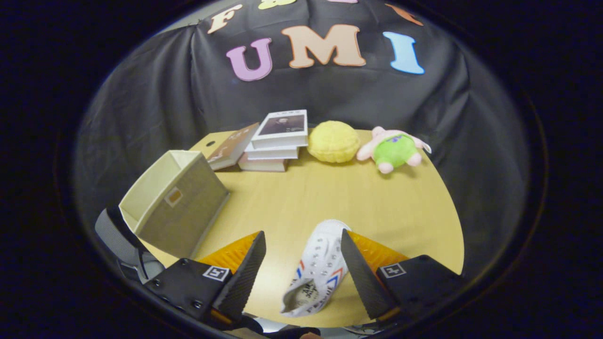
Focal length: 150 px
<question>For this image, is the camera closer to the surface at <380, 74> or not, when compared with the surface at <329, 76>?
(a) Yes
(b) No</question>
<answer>(a)</answer>
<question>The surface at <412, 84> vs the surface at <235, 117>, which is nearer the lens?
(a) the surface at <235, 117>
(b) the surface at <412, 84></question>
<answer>(b)</answer>
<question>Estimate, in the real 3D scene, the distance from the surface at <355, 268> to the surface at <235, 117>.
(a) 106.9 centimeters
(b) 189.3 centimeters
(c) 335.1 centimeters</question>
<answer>(a)</answer>
